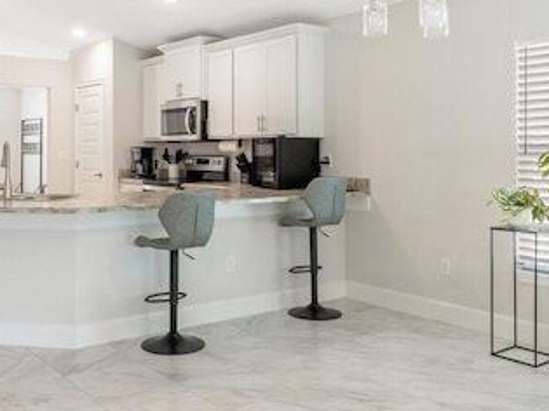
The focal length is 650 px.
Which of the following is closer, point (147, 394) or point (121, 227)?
point (147, 394)

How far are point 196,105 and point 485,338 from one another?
134 inches

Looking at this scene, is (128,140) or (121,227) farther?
(128,140)

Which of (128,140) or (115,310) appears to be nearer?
(115,310)

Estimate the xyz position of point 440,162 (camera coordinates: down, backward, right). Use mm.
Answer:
(-319, -4812, 1194)

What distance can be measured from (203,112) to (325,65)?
4.70 ft

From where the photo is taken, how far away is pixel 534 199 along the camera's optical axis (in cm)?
394

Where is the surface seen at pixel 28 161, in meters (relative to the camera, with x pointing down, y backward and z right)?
(-0.72, -10.22, -3.98)

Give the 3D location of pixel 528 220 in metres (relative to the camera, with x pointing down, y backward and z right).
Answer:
(0.09, -4.41, 1.66)

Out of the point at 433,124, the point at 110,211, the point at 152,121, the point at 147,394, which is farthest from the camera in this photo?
the point at 152,121

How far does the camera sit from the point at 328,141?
5617 mm

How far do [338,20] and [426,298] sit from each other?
2.35 meters

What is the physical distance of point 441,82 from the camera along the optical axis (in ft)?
15.5

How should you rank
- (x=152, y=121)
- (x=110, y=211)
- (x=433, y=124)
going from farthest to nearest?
(x=152, y=121)
(x=433, y=124)
(x=110, y=211)

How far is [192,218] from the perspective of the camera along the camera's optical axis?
396 cm

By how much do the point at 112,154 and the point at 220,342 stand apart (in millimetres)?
3621

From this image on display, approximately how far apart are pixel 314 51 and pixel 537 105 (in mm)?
1922

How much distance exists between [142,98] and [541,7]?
4.57 meters

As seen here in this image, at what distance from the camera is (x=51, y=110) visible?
27.5ft

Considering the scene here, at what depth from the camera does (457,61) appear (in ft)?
15.2

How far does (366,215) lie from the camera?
5.41 meters

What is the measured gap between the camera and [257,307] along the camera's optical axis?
504 cm

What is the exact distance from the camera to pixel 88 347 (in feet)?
13.4
